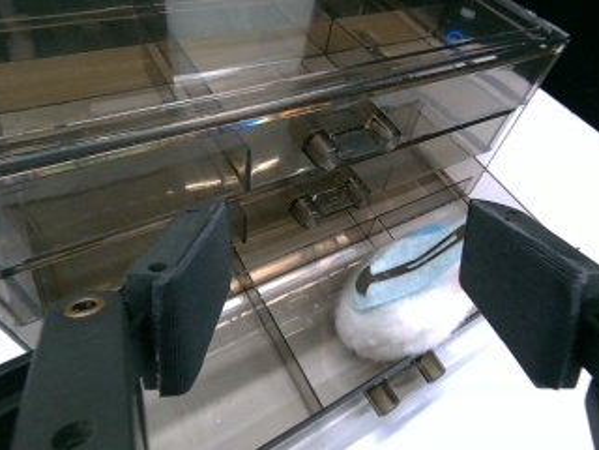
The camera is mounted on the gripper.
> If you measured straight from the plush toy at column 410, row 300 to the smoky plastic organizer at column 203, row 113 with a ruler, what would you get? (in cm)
About 9.2 cm
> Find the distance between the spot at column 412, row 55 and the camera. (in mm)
About 144 mm
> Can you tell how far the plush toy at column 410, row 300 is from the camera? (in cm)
About 14.2 cm
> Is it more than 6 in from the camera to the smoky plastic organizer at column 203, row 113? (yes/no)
No
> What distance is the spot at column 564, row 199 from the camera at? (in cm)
About 26.6 cm
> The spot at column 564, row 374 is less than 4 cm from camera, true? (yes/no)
No
